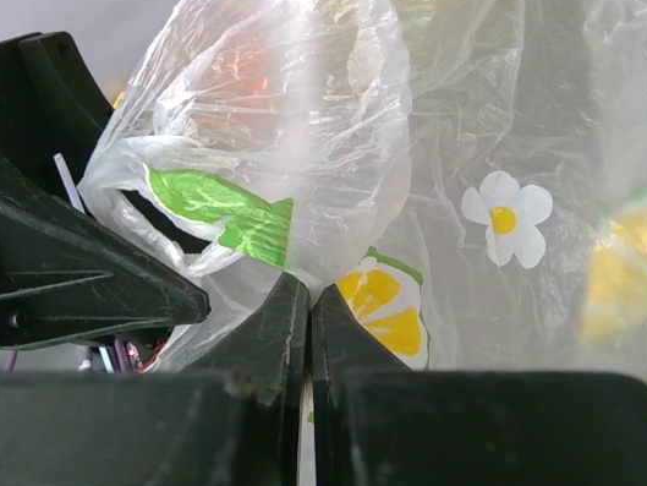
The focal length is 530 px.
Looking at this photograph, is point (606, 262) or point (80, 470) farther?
point (606, 262)

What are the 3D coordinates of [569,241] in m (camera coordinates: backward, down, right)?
(-0.340, -0.001, 0.159)

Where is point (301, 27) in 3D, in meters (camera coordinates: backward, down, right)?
(-0.156, -0.064, -0.007)

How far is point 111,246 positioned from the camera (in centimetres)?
18.1

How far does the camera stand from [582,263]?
1.111ft

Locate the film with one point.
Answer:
[414,115]

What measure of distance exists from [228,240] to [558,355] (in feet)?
0.909

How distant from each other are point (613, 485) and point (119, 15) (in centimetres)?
68.8

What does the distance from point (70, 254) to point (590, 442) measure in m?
0.184

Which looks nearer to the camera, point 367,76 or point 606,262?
point 367,76

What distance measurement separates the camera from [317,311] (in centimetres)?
11.5

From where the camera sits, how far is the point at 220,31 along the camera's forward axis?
15.8 centimetres

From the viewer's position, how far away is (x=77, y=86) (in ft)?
0.715

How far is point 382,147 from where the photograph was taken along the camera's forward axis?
147mm

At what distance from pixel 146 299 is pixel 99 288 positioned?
0.057ft

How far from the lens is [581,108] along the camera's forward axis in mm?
351

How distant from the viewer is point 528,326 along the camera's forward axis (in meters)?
0.335

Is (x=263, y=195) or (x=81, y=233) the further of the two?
(x=81, y=233)
